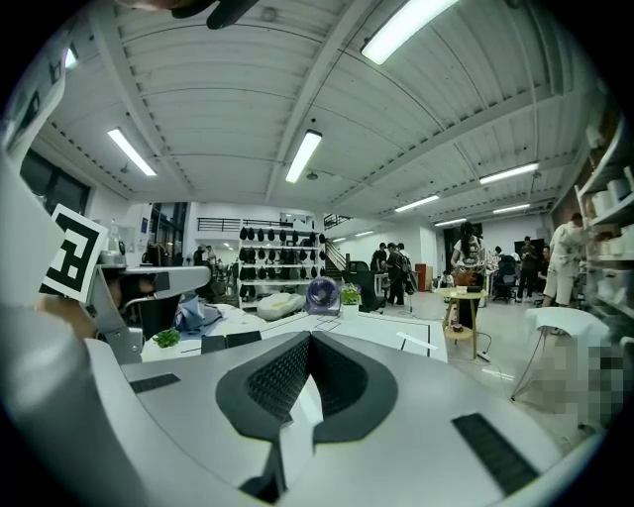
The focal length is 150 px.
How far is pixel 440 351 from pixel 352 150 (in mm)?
2923

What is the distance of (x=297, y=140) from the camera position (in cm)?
203.3

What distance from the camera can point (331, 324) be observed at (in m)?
0.595

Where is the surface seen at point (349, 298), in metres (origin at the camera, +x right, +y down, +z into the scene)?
(0.160, 0.183, 0.647)

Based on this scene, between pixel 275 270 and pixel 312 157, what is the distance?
8.443 feet

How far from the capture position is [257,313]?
2.968 meters

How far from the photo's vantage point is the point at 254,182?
3.278 metres

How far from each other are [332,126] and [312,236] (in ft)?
8.136

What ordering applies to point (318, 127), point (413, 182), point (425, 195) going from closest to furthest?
1. point (318, 127)
2. point (413, 182)
3. point (425, 195)

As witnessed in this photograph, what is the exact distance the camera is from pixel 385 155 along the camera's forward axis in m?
2.306

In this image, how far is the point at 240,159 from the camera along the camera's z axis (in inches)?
94.63

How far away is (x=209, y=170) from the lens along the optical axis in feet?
8.406

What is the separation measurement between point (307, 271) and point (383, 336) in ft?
10.912

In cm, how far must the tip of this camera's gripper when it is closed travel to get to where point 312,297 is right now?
64.3

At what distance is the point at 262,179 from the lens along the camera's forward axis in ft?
10.391

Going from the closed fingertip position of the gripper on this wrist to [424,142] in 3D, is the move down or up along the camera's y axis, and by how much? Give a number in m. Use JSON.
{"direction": "up", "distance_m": 1.964}

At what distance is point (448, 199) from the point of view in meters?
3.446

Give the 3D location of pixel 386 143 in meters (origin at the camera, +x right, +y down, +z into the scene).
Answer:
(1.224, -1.909, 1.989)

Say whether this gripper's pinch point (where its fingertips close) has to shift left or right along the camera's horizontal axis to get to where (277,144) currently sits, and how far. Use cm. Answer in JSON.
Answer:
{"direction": "left", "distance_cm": 57.6}

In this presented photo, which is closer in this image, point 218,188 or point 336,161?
point 336,161

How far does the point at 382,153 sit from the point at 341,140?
2.805 ft

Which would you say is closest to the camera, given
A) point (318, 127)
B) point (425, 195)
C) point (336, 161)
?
point (318, 127)

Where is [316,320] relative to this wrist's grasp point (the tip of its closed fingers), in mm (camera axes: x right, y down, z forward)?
(22, 230, 541)

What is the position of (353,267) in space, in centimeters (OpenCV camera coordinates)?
(56.6, 14.5, 208.0)

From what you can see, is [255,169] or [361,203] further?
[361,203]

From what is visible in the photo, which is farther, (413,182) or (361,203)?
(361,203)

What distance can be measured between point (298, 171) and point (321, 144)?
60.6 centimetres
